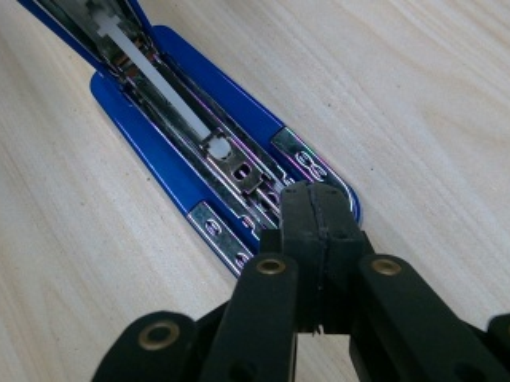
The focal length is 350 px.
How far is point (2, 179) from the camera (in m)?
0.16
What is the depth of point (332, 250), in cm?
7.0
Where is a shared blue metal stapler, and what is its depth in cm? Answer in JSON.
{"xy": [223, 155], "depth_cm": 14.0}
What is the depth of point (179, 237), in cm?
14.8
